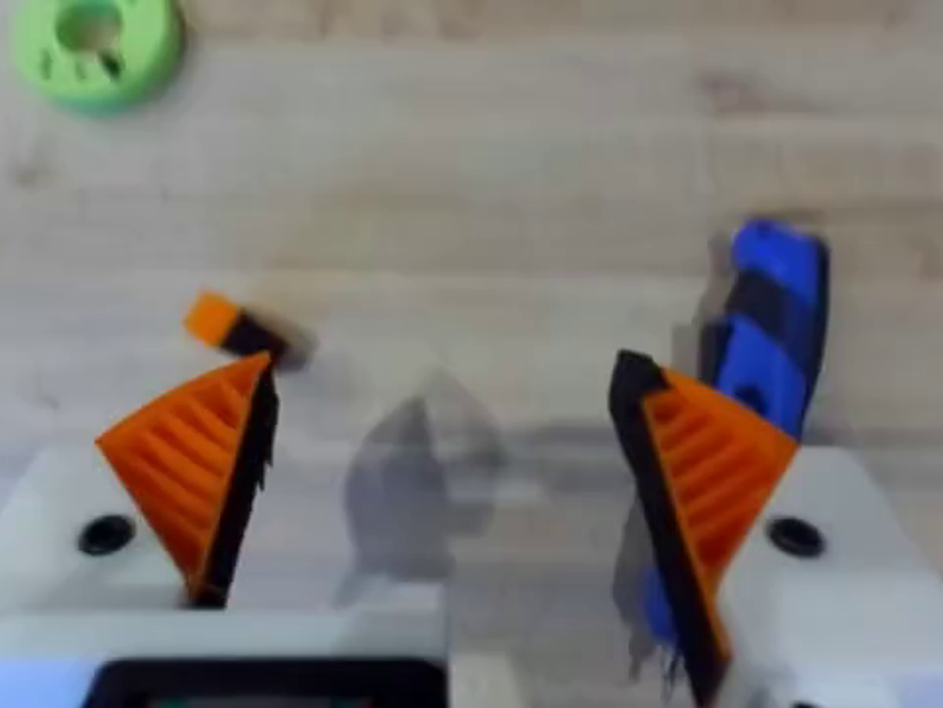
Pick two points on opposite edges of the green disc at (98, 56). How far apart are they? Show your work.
Actual span ≈ 8.6 cm
Edge pixels: (14, 56), (177, 56)
Span in pixels = 177 - 14 = 163 px
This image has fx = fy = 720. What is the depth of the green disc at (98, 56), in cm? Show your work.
Distance from the camera = focal length × actual span / span in pixels = 720 × 8.6 / 163 = 38.0 cm
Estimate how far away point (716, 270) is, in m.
0.367
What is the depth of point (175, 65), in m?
0.403
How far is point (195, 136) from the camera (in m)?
0.394
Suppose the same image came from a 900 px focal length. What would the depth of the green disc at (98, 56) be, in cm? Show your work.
Distance from the camera = focal length × actual span / span in pixels = 900 × 8.6 / 163 = 47.5 cm
